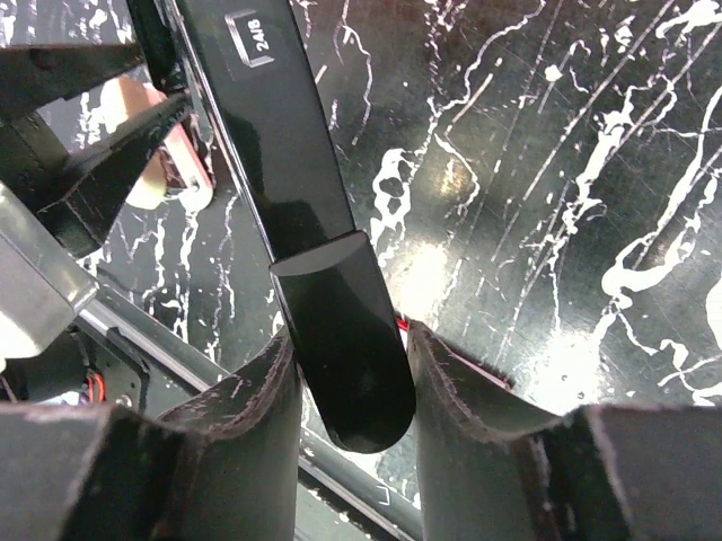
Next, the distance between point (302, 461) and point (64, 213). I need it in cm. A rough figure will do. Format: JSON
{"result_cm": 25}

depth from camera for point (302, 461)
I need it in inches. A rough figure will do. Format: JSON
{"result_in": 13}

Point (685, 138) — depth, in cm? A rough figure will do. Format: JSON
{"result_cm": 18}

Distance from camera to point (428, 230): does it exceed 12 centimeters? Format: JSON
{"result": true}

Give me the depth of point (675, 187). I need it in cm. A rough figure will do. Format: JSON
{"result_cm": 19}

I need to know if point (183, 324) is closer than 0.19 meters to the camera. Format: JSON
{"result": false}

